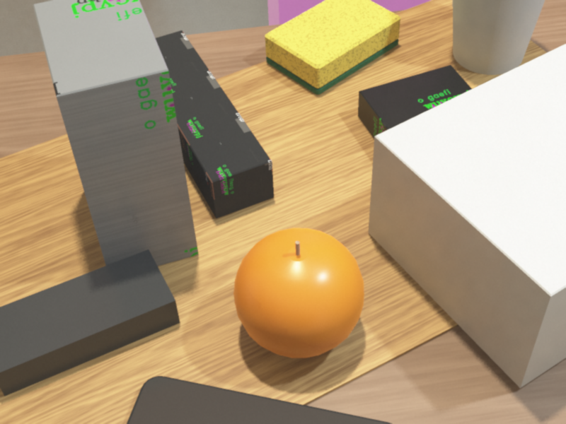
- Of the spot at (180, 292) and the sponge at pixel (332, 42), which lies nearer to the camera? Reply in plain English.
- Pretty sure it's the spot at (180, 292).
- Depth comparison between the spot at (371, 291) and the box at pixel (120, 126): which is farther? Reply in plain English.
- It's the spot at (371, 291).
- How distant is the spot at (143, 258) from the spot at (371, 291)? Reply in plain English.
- ~15.1 cm
